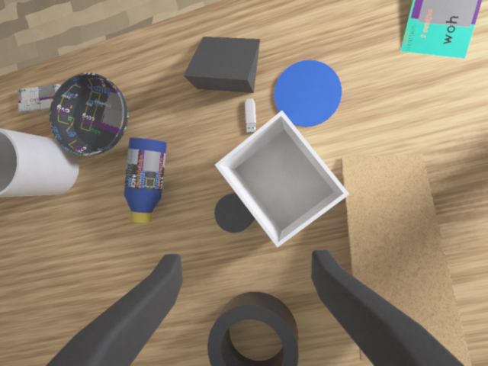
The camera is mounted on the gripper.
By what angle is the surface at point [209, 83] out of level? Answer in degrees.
90°
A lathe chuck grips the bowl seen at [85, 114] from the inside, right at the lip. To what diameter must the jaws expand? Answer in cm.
11 cm
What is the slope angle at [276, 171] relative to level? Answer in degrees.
0°
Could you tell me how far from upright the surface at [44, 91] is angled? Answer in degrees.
90°
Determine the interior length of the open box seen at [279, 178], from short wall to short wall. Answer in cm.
10 cm
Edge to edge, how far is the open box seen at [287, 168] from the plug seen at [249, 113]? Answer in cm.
2 cm
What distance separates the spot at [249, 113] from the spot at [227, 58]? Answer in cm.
8 cm
